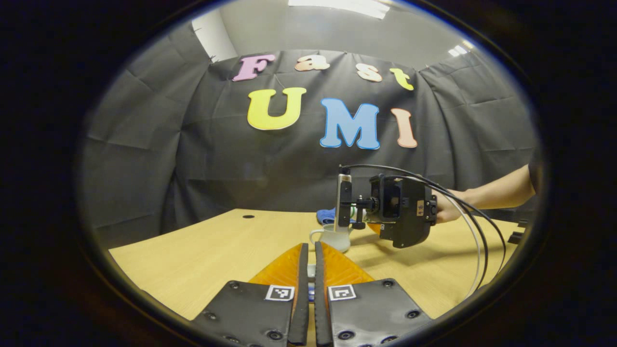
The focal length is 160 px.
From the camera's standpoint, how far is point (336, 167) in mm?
836

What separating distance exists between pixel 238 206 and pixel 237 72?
109.0cm

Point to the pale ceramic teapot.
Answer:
[332, 237]

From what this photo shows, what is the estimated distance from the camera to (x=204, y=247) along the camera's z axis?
324 millimetres

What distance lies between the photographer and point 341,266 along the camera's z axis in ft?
0.295

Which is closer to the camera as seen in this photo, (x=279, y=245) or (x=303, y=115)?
(x=279, y=245)

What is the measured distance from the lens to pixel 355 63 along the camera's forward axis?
83.2 centimetres

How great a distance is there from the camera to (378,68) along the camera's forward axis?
2.752 feet

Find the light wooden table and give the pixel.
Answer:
(193,260)

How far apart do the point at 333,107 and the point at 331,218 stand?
0.703 metres

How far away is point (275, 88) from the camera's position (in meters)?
0.813

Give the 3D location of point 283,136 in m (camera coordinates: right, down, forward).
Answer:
(-0.139, -0.241, 0.814)

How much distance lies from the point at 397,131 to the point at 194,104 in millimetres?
1461

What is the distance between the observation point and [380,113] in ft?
2.766

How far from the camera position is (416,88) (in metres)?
0.856

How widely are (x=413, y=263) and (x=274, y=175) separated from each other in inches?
30.24

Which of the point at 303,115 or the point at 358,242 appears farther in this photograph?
the point at 303,115

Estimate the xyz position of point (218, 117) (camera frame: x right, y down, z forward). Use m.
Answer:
(-0.575, -0.418, 0.788)

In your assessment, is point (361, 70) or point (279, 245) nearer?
point (279, 245)
